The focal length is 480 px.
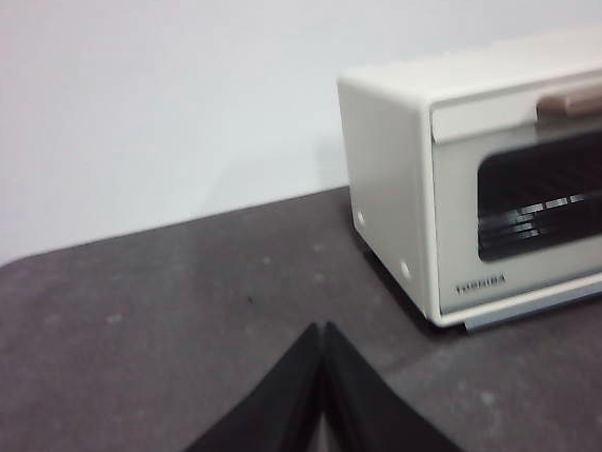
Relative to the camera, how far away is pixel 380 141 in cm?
38.4

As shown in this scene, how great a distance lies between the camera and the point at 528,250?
1.179ft

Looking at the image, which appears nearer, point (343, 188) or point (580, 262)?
point (580, 262)

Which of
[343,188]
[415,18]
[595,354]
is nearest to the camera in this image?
[595,354]

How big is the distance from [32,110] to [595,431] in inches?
27.42

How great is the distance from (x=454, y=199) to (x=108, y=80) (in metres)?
0.509

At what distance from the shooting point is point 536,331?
38.2cm

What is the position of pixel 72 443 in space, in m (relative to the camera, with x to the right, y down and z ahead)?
(-0.166, 0.158, 0.359)

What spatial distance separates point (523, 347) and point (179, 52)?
1.784ft

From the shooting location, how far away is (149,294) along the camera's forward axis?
547mm

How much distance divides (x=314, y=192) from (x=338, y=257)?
0.764 feet

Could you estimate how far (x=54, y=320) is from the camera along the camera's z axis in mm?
529

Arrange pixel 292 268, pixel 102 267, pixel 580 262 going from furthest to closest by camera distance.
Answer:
pixel 102 267, pixel 292 268, pixel 580 262

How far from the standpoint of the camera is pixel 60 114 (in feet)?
2.132

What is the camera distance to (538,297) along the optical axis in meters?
0.372

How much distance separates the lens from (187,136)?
69.1cm

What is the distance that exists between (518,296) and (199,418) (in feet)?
0.859

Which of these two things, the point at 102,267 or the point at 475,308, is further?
the point at 102,267

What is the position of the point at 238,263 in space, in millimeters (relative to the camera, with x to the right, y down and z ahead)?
(-75, 46, 581)

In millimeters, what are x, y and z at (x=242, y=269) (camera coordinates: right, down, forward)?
(-69, 51, 568)

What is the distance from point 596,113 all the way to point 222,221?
515mm

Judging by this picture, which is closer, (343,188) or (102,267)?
(102,267)

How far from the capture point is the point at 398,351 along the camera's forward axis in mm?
388
